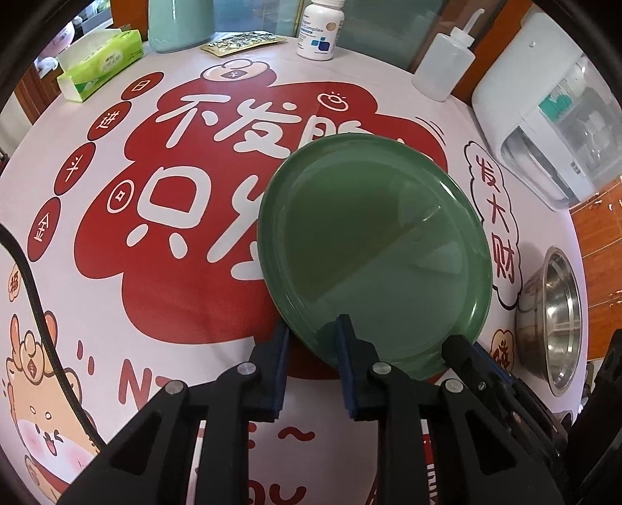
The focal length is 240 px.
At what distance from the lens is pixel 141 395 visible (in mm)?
103

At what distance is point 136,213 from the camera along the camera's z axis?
0.443ft

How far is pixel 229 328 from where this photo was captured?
128 millimetres

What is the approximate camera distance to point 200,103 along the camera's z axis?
0.576 feet

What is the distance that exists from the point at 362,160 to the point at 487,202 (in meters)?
0.17

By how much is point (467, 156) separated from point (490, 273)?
16.5 cm

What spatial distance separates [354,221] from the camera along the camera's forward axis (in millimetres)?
153

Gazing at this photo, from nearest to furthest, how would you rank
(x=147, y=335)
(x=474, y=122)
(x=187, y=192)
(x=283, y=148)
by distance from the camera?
(x=147, y=335) < (x=187, y=192) < (x=283, y=148) < (x=474, y=122)

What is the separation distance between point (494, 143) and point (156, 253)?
0.40 meters

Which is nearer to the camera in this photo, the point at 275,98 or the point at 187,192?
the point at 187,192

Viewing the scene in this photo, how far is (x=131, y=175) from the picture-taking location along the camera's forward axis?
5.62 inches

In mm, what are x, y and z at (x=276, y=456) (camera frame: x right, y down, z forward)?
(-20, 116, 108)

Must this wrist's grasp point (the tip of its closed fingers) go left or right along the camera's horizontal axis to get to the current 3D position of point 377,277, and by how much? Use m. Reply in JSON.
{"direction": "right", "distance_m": 0.043}

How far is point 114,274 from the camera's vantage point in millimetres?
121

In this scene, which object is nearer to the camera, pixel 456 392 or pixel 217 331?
pixel 456 392

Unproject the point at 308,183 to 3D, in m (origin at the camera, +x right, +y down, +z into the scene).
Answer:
(-0.001, -0.052, 0.150)

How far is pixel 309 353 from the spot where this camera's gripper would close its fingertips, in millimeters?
17

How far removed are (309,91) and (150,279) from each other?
23.0 cm

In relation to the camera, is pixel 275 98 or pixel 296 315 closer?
pixel 296 315

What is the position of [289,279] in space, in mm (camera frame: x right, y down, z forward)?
(-11, 9, 133)

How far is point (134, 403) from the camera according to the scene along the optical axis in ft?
0.33

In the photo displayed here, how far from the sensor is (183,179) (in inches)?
5.88

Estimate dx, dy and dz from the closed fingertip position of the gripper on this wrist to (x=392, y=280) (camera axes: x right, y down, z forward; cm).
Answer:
(5.3, -2.4, 1.7)

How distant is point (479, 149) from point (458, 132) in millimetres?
40

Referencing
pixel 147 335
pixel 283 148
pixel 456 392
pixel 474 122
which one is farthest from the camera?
pixel 474 122

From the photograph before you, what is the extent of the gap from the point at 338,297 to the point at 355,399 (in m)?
0.07

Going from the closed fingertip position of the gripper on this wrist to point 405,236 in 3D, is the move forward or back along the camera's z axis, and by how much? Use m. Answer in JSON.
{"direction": "forward", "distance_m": 0.026}
